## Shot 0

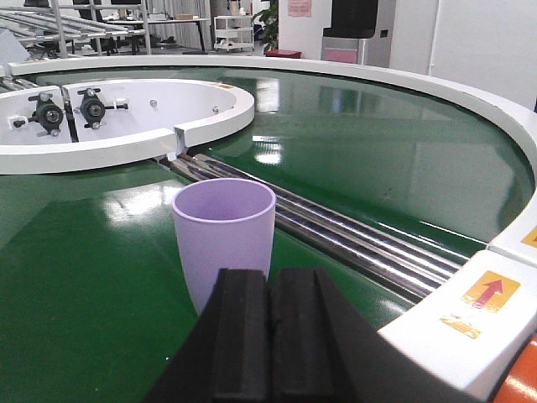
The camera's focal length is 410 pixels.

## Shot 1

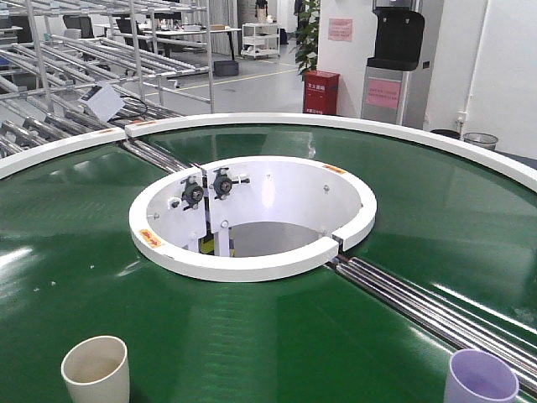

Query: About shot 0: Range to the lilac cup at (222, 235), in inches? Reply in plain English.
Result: The estimated depth of the lilac cup at (222, 235) from the camera is 10.9 inches.
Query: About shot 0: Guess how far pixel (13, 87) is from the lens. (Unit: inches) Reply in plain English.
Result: Along the camera's viewing axis, pixel (13, 87) is 48.6 inches out.
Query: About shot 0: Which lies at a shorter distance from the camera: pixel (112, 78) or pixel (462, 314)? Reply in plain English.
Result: Depth-wise, of pixel (112, 78) and pixel (462, 314), the nearer is pixel (462, 314).
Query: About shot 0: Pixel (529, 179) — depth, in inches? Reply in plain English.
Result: In camera coordinates, pixel (529, 179) has a depth of 23.3 inches.
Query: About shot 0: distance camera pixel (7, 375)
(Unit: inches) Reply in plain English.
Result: The camera depth at pixel (7, 375) is 11.4 inches.
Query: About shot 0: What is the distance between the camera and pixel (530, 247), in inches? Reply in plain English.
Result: The camera's distance to pixel (530, 247) comes out to 14.2 inches.
